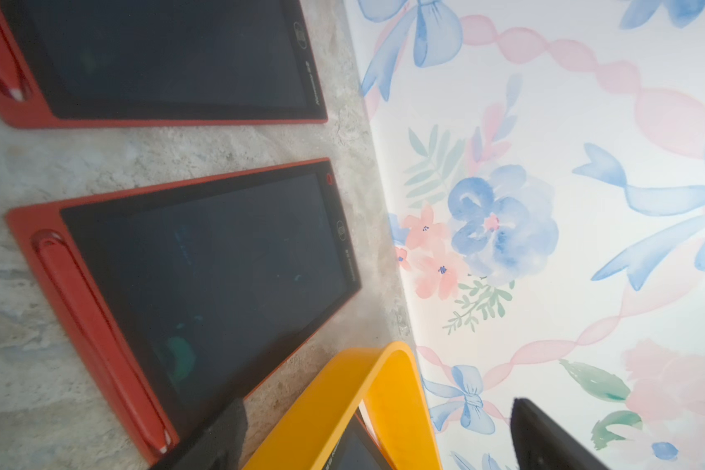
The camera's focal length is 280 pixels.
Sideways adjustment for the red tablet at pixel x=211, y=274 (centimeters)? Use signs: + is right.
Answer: -11.0
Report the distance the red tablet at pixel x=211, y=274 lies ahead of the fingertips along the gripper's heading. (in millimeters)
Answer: 94
